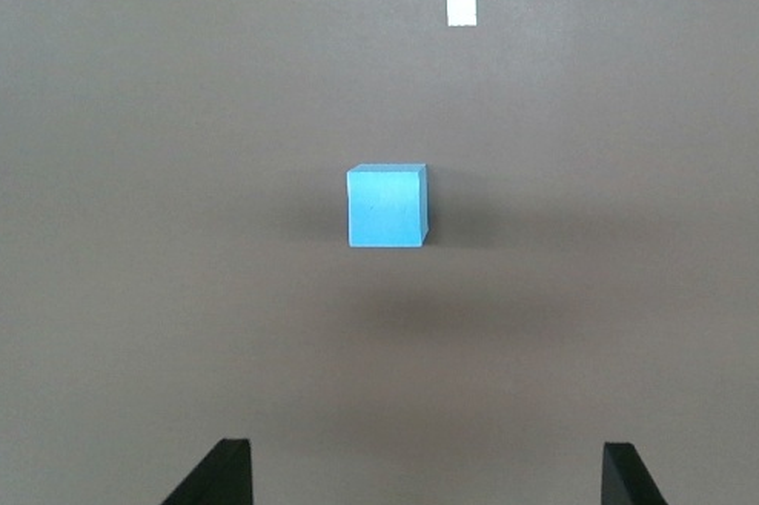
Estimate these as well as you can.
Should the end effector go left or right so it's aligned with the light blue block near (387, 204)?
In this image, the light blue block near (387, 204) sits on the gripper's left.
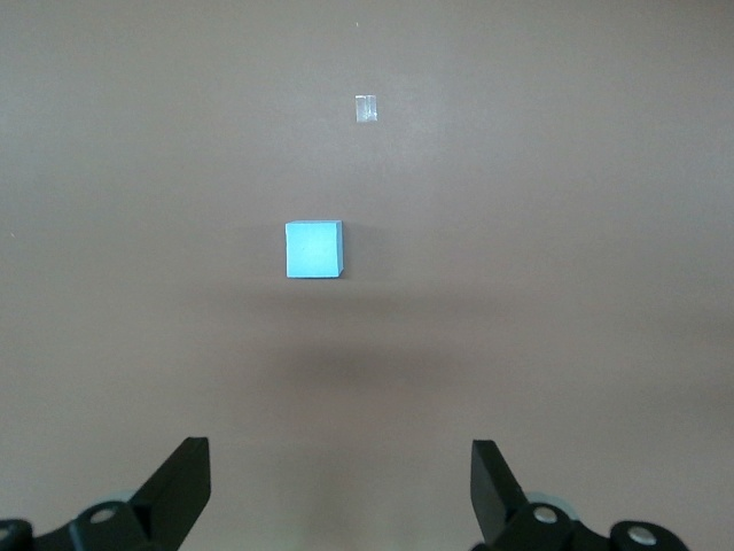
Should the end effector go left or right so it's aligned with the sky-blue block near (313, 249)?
In this image, the sky-blue block near (313, 249) sits on the gripper's left.
